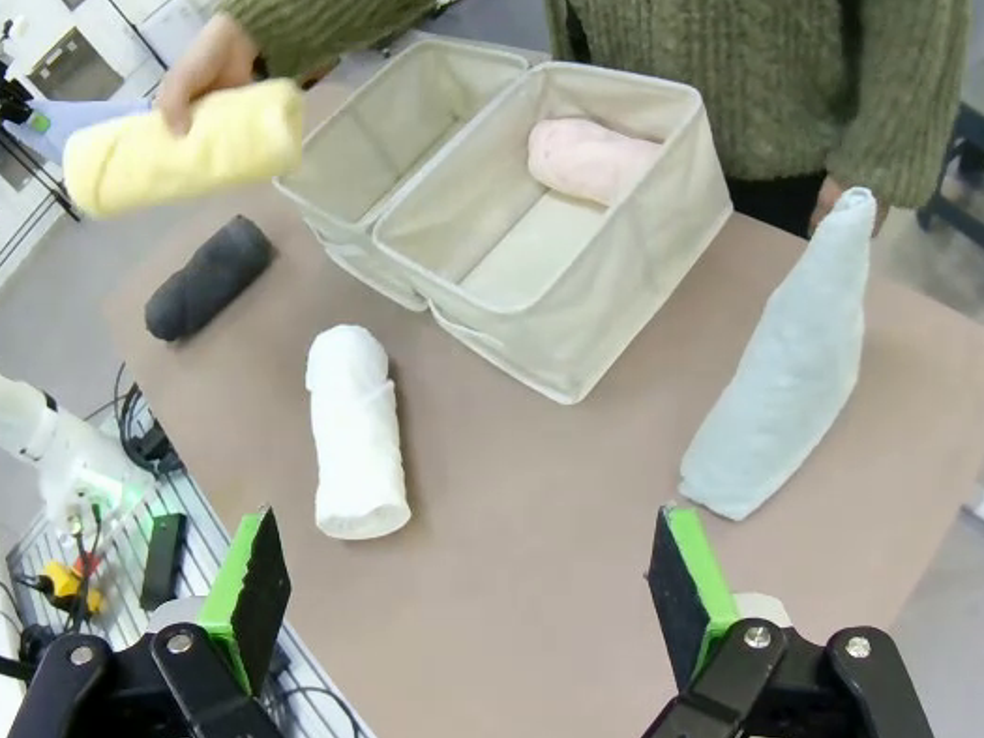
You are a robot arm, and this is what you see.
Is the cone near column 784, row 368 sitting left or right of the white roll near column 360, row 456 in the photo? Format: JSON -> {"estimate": "right"}
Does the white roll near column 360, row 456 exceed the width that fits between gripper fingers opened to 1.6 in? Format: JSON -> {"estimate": true}
